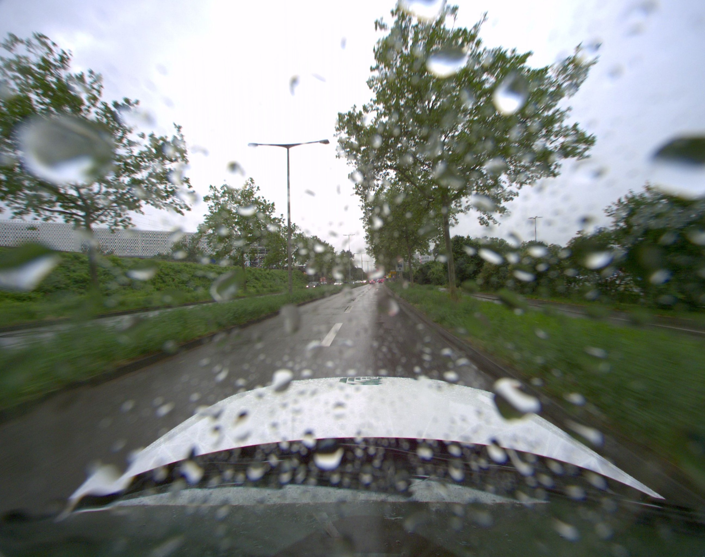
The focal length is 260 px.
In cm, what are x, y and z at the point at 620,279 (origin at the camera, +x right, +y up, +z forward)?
(1260, -12, 1264)

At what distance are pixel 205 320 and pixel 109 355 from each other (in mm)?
2754

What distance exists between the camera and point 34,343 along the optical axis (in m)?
4.52

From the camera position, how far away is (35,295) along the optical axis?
2116cm

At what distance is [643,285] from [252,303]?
15.5 m

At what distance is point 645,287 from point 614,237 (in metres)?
2.39

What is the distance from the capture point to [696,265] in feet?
28.8

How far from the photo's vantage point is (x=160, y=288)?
109 ft

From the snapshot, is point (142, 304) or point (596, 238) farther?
point (142, 304)

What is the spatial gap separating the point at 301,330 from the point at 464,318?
461cm

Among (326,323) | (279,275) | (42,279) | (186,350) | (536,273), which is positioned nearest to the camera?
(186,350)

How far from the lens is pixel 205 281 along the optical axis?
42957 millimetres

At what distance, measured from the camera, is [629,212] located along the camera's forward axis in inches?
379

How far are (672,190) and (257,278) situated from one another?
63558mm

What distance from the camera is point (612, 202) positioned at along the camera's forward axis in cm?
1138

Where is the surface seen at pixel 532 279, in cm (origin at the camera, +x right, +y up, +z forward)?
(1222, -20, 1838)

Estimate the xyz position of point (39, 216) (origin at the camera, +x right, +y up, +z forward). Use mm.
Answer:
(-16501, 3115, 13705)

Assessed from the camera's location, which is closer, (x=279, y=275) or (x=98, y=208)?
(x=98, y=208)

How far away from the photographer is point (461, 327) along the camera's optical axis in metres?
6.33

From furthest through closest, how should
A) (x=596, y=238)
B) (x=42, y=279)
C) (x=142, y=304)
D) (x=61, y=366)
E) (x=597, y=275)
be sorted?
1. (x=42, y=279)
2. (x=142, y=304)
3. (x=597, y=275)
4. (x=596, y=238)
5. (x=61, y=366)

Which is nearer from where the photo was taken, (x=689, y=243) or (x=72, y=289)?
(x=689, y=243)

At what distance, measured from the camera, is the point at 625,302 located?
11149mm

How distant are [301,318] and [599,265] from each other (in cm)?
1528
